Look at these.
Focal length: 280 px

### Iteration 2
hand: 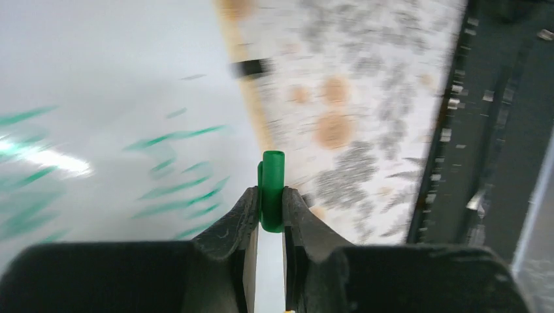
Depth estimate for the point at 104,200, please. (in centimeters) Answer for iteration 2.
17.7 cm

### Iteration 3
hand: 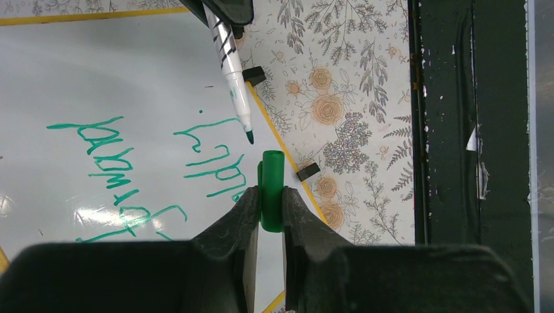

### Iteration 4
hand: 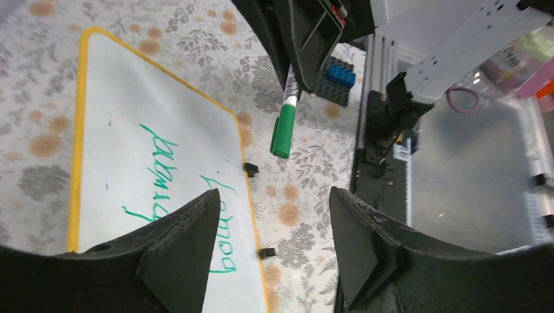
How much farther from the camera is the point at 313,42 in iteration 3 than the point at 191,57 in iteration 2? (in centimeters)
14.3 cm
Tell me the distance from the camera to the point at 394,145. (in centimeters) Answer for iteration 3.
37.1 cm
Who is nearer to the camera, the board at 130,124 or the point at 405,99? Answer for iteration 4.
the board at 130,124
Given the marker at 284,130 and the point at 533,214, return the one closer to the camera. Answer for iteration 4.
the marker at 284,130
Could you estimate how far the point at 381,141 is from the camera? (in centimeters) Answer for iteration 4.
61.5 cm
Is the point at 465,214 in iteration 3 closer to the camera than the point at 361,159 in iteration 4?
yes
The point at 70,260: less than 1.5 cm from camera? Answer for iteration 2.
no
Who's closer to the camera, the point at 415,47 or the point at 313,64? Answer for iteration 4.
the point at 313,64
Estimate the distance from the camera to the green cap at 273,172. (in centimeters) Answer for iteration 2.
13.7 cm
